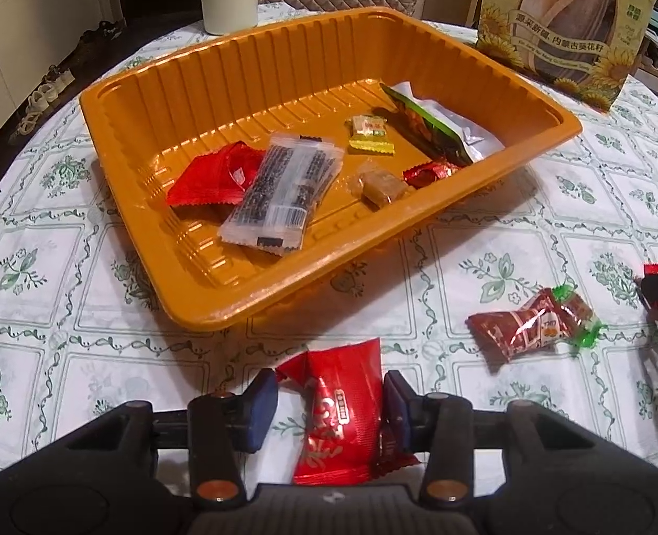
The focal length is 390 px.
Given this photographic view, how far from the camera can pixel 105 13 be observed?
205.8cm

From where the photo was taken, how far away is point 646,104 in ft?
1.367

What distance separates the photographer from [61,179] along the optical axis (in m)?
0.242

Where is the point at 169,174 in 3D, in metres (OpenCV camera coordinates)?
(-0.109, -0.064, 0.246)

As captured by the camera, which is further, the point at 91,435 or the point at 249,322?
the point at 249,322

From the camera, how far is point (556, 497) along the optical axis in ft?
0.162

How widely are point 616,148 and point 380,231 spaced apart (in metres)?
0.355

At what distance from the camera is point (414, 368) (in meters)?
0.179

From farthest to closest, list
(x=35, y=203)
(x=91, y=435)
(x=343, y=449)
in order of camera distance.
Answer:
(x=35, y=203) > (x=343, y=449) > (x=91, y=435)

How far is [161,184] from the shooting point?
240 mm

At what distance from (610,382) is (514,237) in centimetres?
11.0

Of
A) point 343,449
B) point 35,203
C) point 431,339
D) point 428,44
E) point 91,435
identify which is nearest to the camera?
point 91,435

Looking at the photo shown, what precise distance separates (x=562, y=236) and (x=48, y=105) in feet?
7.512

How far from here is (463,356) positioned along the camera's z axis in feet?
0.601

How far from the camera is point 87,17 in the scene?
1875 mm

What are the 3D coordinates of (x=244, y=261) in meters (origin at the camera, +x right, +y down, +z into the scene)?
(-0.045, -0.004, 0.205)

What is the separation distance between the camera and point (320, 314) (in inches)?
7.60

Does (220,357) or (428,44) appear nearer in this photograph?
(220,357)

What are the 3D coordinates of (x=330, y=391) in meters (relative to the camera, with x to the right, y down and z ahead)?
(0.001, 0.046, 0.140)

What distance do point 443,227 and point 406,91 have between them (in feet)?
0.394

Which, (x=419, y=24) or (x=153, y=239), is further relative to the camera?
(x=419, y=24)

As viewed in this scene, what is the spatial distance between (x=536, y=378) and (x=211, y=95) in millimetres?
278

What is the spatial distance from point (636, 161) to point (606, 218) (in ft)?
0.473
